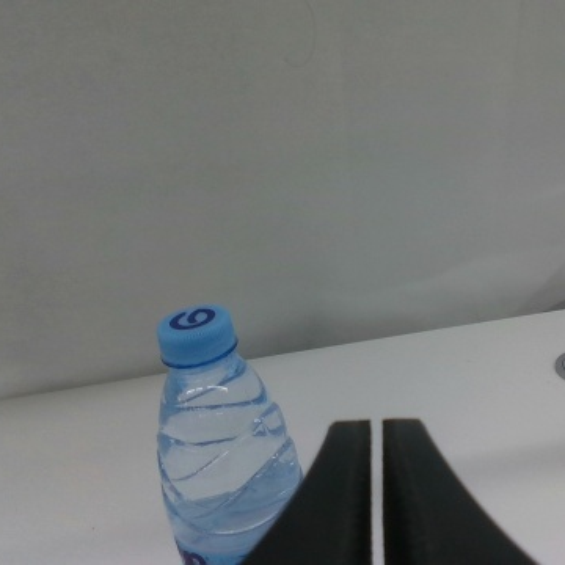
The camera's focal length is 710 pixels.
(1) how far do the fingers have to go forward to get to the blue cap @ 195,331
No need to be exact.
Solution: 0.15 meters
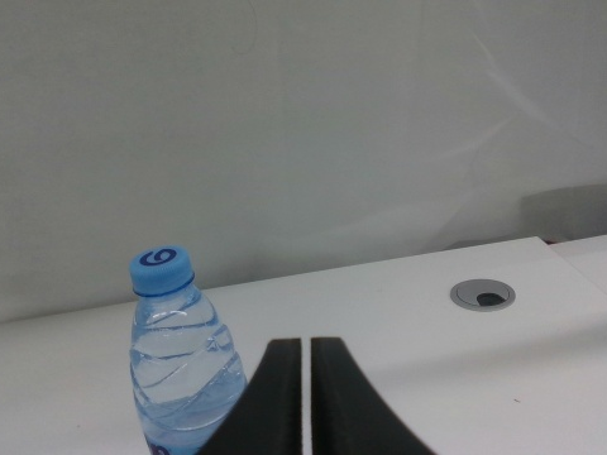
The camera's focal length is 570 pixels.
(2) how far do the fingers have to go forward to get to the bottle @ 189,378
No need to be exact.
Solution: 0.14 meters
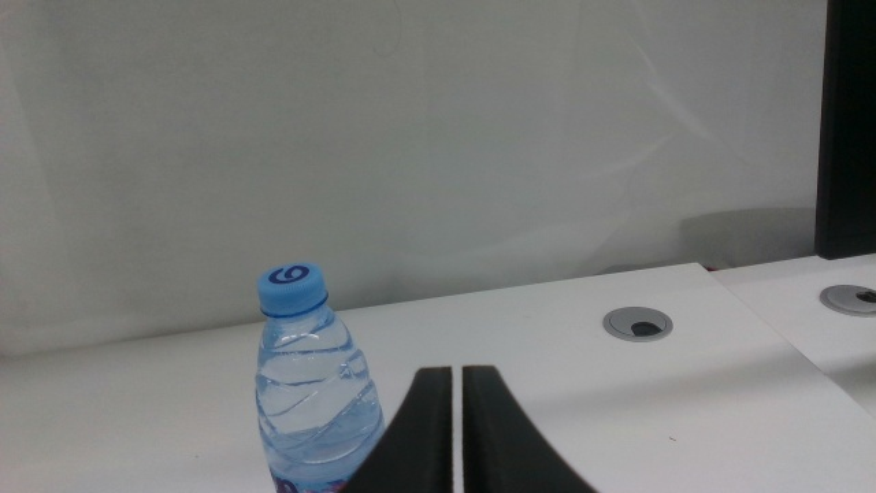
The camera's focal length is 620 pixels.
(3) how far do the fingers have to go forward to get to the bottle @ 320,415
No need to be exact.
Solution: 0.14 meters
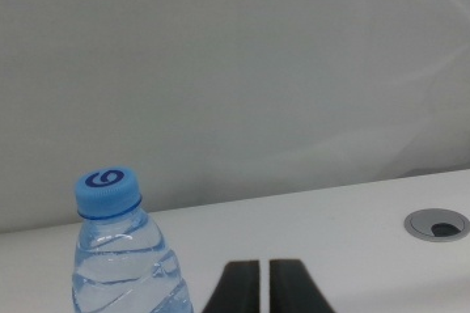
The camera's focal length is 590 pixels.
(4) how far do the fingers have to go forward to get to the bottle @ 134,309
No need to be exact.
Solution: 0.14 meters
